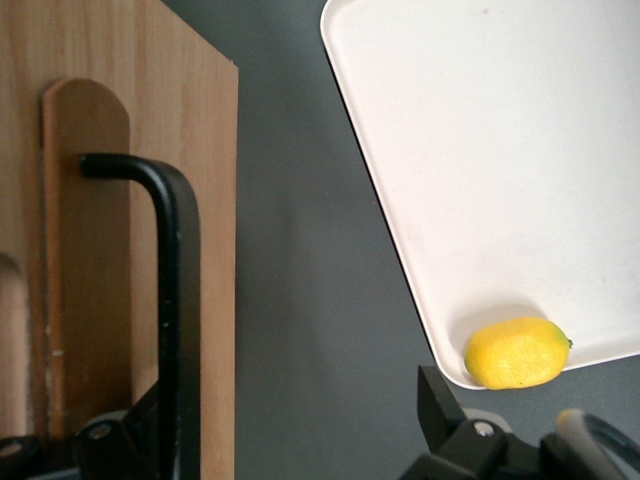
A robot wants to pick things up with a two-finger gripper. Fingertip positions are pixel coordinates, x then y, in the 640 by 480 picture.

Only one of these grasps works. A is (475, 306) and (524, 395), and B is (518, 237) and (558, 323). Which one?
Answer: A

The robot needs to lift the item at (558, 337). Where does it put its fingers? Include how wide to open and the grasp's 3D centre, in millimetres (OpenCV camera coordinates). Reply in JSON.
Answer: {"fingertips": [[496, 298], [525, 393]], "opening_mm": 87, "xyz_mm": [161, 92, 331]}

